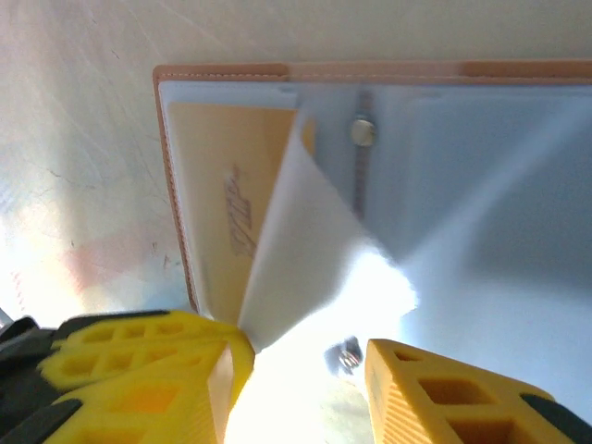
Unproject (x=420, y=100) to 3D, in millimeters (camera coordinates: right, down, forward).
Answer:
(30, -29, 84)

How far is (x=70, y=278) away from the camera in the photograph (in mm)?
246

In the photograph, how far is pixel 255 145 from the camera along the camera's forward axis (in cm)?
11.4

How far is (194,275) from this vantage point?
6.27 inches

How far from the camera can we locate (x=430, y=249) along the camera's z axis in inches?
3.74

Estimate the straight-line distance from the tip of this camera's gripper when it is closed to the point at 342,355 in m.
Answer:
0.04

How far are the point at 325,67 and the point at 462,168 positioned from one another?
4.3cm

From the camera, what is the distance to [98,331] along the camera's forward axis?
13.0 centimetres

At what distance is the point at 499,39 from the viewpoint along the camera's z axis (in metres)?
0.07

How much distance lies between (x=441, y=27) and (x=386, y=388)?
0.251 feet

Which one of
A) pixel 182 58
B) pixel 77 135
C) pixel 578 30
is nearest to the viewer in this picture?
pixel 578 30

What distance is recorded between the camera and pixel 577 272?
0.255 ft

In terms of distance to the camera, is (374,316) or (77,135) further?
(77,135)

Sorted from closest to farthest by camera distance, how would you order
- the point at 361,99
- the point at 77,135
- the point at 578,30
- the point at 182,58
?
the point at 578,30
the point at 361,99
the point at 182,58
the point at 77,135

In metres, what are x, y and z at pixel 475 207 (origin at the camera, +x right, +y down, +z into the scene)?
(0.043, -0.004, 0.085)

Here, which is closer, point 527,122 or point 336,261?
point 527,122

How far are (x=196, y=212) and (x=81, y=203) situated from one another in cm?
9.5

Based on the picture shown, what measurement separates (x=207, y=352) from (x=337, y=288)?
4.3 cm

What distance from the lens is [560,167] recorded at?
0.07 meters

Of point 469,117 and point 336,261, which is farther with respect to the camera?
point 336,261

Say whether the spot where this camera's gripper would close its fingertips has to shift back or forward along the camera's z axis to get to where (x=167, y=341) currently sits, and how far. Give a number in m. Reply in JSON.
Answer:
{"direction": "forward", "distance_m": 0.030}

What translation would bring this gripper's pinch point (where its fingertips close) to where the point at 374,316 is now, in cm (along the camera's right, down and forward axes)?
(2.3, -0.7, 1.6)

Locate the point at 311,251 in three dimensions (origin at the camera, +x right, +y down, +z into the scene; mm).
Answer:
(6, 8, 109)

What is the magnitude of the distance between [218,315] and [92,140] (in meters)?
0.10

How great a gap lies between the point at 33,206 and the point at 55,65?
11.3 centimetres

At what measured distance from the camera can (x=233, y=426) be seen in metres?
0.19

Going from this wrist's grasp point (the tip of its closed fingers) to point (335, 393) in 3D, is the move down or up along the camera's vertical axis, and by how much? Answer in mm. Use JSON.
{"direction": "down", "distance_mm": 29}
